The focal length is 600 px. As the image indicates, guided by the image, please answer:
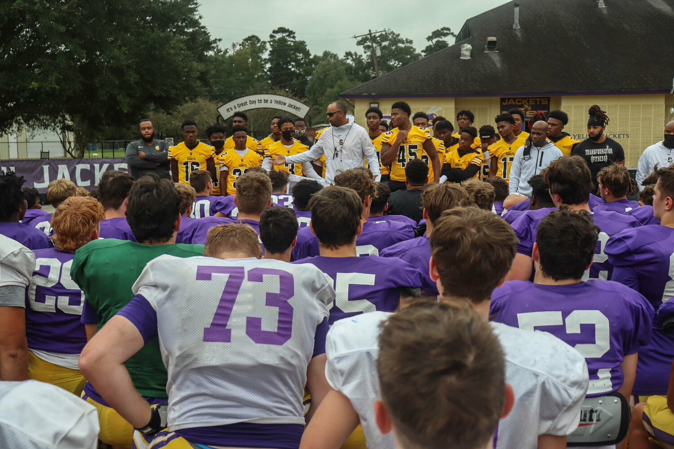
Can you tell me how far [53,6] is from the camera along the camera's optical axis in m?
22.1

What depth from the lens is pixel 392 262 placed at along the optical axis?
326cm

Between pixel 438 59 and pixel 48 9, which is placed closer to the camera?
pixel 48 9

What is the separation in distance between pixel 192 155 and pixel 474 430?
941 cm

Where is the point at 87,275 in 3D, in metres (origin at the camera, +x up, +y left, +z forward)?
(-0.25, 1.23, 2.96)

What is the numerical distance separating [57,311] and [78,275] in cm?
70

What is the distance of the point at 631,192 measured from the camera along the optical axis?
19.8 ft

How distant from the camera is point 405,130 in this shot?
8.94 meters

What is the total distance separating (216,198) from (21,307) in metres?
3.52

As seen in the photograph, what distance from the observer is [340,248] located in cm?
334

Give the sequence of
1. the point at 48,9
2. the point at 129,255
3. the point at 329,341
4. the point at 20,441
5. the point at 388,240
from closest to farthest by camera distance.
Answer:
1. the point at 20,441
2. the point at 329,341
3. the point at 129,255
4. the point at 388,240
5. the point at 48,9

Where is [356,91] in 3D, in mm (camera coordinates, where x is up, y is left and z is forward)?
(6280, -924, 28484)

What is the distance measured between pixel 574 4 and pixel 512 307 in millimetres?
36371

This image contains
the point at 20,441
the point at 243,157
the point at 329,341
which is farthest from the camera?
the point at 243,157

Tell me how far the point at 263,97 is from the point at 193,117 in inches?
1157

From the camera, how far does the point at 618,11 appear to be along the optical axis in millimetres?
33281

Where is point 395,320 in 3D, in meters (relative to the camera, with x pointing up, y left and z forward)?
(-0.23, -0.14, 1.45)

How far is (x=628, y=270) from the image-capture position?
142 inches

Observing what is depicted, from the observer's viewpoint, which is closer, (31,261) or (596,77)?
(31,261)

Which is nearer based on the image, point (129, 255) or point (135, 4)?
point (129, 255)

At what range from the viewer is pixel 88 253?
299 centimetres

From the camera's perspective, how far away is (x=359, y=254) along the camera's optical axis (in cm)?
447

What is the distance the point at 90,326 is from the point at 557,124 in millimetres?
8048
